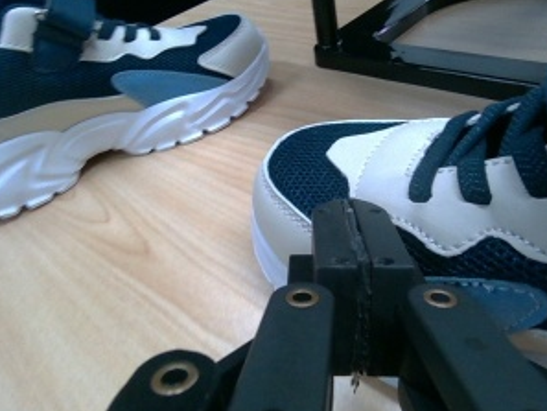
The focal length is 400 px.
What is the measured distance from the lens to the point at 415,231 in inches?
3.96

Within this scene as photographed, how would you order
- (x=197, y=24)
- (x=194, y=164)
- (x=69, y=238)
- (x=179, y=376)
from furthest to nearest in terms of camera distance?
(x=197, y=24) > (x=194, y=164) > (x=69, y=238) > (x=179, y=376)

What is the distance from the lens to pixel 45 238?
0.22 metres

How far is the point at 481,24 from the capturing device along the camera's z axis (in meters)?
0.29

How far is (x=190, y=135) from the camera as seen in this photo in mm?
254

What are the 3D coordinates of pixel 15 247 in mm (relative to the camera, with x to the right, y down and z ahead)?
(-132, 22, 218)

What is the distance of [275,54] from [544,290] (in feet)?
0.94

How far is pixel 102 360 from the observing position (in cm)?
15.4

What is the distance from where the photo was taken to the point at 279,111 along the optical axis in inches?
10.25

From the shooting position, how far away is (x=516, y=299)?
8.8 cm

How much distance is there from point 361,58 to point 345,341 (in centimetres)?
23.4

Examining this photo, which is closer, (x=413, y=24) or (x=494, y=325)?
(x=494, y=325)

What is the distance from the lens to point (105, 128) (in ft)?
0.79

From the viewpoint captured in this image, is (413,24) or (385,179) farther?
(413,24)

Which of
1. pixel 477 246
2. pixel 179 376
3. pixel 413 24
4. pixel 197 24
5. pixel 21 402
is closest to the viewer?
pixel 179 376

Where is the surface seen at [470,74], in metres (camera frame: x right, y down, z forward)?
(0.115, -0.076, 0.223)

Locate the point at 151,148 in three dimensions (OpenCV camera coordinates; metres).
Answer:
(-0.074, -0.035, 0.255)

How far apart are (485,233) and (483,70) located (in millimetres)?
163

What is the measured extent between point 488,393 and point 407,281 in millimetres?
29

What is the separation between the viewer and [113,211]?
222mm

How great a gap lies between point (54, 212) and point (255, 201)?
0.456ft

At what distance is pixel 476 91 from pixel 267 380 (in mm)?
226
